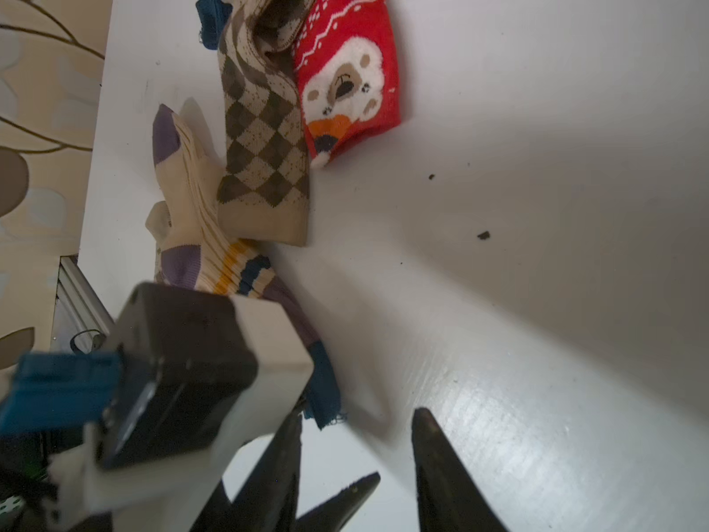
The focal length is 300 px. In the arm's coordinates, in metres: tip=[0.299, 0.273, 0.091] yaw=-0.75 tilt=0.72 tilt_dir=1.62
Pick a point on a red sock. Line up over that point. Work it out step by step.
Red sock: pixel (346, 61)
Spot straight below the gripper: (426, 363)
Gap right in the picture ≈ -0.048 m
Gap up in the picture ≈ 0.169 m
Picture right, in the arm's axes = (cos(yaw), sin(yaw)) = (cos(-0.75), sin(-0.75)) = (0.732, -0.682)
Picture up, in the arm's axes = (-sin(yaw), cos(yaw)) = (0.682, 0.732)
Move = gap right × picture right + gap up × picture up = -0.048 × (0.732, -0.682) + 0.169 × (0.682, 0.732) = (0.080, 0.156) m
Target = tip + move = (0.299, 0.273) + (0.080, 0.156) = (0.379, 0.429) m
Length of the move = √(0.080² + 0.156²) = 0.175 m
Lined up before the move (within 0.02 m)? 0.175 ≥ 0.02, so no
